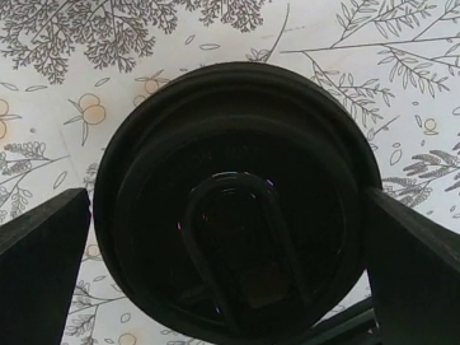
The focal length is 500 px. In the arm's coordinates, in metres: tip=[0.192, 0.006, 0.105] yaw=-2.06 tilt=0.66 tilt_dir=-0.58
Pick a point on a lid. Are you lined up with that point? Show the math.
Lid: pixel (230, 211)
Going straight down, the gripper lands at: (222, 202)
Gap right in the image ≈ 0.002 m
Gap up in the image ≈ 0.000 m
Image right, in the arm's axes = (cos(yaw), sin(yaw)) = (cos(-2.06), sin(-2.06)) = (-0.470, -0.883)
Image up, in the arm's axes = (-sin(yaw), cos(yaw)) = (0.883, -0.470)
Move = gap right * image right + gap up * image up = 0.002 * (-0.470, -0.883) + 0.000 * (0.883, -0.470) = (-0.001, -0.002) m
Goal = tip + move = (0.192, 0.006) + (-0.001, -0.002) = (0.191, 0.004) m
Length of the move = sqrt((-0.001)^2 + (-0.002)^2) = 0.002 m
Lined up (within 0.02 m)? 0.002 < 0.02, so yes
